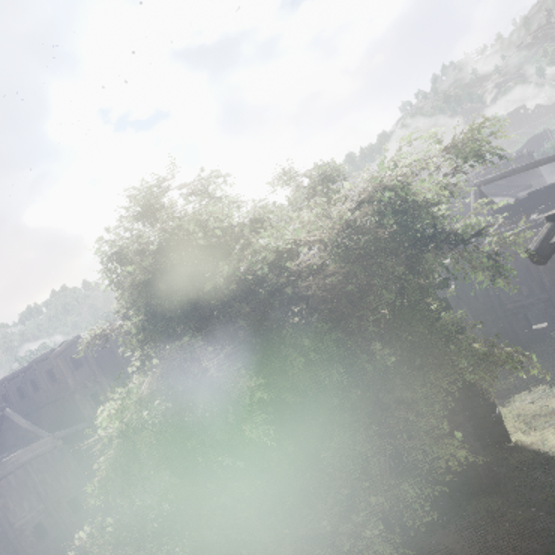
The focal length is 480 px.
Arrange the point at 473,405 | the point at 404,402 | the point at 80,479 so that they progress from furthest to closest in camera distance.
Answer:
the point at 80,479 → the point at 473,405 → the point at 404,402

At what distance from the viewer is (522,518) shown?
1354 centimetres

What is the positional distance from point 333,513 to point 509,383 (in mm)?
19637

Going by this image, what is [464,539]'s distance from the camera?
44.0 ft

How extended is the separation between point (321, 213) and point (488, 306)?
22455mm

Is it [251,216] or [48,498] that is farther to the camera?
[48,498]

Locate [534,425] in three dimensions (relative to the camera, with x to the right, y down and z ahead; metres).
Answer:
(9.14, 5.58, 19.05)

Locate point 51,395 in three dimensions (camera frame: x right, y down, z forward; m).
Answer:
(-15.02, 7.90, 29.15)

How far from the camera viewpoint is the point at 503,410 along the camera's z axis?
2121 cm

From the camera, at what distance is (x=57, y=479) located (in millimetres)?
24547

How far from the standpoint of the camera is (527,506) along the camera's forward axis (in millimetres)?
14108

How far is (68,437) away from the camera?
28107mm

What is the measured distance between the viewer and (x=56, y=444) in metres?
25.2

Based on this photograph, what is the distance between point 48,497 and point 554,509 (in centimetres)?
2294

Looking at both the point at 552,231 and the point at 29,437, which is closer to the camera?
the point at 552,231

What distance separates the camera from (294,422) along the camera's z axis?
9594mm

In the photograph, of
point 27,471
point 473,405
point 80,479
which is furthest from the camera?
point 80,479

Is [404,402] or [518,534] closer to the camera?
[404,402]

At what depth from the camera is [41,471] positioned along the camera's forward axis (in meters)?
24.0

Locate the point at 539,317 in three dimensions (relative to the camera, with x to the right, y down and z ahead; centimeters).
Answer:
(1468, 260, 3075)

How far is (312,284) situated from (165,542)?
4697 mm

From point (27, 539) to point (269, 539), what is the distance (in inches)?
881

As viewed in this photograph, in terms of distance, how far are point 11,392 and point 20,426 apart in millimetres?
5536
